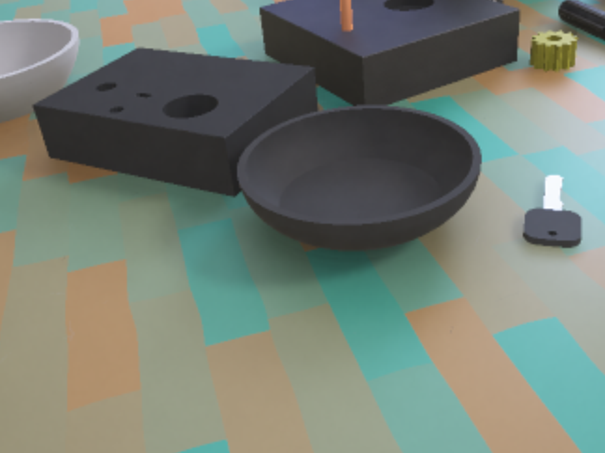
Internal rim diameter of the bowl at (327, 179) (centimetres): 11 centimeters
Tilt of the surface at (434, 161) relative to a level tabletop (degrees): 46°
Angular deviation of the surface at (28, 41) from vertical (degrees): 29°
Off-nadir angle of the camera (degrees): 56°
